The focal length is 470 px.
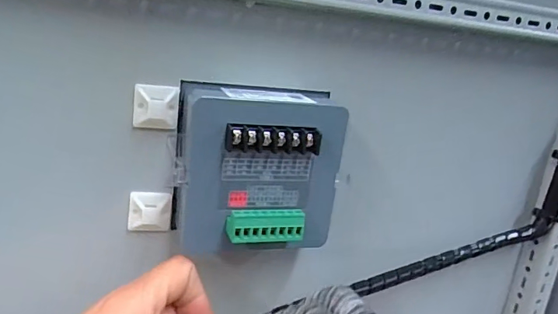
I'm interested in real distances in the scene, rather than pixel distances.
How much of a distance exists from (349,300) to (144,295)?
107 millimetres

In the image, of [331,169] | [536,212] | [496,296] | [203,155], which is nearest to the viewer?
[203,155]

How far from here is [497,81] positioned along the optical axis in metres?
0.376

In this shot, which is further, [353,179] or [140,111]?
[353,179]

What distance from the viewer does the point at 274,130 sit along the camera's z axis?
10.14 inches

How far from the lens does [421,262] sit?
35.0cm

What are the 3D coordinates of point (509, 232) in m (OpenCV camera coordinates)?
(0.182, 0.059, 0.372)

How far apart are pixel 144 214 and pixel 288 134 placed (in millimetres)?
98

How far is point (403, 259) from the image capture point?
35.2 cm

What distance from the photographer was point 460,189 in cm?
39.0

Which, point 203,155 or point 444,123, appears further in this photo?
point 444,123

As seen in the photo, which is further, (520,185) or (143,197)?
(520,185)

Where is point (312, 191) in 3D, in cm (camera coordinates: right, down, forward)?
(2.0, 2.1, 28.2)

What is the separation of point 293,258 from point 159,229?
0.098 meters

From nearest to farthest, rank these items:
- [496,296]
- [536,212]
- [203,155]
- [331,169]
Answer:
1. [203,155]
2. [331,169]
3. [536,212]
4. [496,296]

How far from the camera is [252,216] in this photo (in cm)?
25.9

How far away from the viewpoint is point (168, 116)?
10.51 inches

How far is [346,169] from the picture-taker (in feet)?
1.260

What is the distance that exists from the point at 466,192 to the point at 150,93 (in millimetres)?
268

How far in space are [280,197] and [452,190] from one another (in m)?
0.183

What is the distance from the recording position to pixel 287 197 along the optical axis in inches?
10.91

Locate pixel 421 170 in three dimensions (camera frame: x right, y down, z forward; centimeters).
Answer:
(11.9, 1.1, 39.3)

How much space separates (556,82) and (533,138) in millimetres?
45
